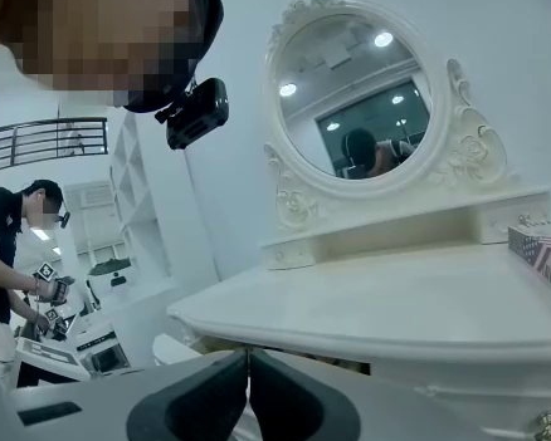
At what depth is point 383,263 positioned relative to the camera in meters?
0.366

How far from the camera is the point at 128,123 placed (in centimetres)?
99.0

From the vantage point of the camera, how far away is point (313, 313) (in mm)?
229

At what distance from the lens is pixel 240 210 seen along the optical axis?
2.644 feet

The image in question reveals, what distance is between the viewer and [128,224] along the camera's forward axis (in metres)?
1.193

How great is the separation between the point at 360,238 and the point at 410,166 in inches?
8.63

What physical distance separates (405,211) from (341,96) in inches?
15.58

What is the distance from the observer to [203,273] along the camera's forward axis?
90.8 cm

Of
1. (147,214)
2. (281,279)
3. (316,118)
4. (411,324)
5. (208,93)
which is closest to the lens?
(411,324)

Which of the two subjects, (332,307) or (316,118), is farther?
(316,118)

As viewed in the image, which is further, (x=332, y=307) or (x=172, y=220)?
(x=172, y=220)

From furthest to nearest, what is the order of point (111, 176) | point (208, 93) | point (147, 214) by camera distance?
point (111, 176) > point (147, 214) > point (208, 93)

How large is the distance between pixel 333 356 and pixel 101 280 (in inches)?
84.32

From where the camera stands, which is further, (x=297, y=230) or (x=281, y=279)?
(x=297, y=230)

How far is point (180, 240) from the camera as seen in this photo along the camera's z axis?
0.857 m

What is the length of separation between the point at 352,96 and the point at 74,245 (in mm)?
3087

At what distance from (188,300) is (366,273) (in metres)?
0.431

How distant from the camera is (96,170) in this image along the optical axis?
204.9 cm

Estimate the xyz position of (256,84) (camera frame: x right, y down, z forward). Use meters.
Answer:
(-0.060, -0.522, 0.674)

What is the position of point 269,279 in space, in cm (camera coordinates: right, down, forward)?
(-1.3, 15.3, 47.7)

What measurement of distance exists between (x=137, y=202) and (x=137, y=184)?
0.398 feet

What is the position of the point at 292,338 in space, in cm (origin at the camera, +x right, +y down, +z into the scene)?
(2.3, 13.3, 19.1)

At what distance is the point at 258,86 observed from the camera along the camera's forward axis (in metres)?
0.668
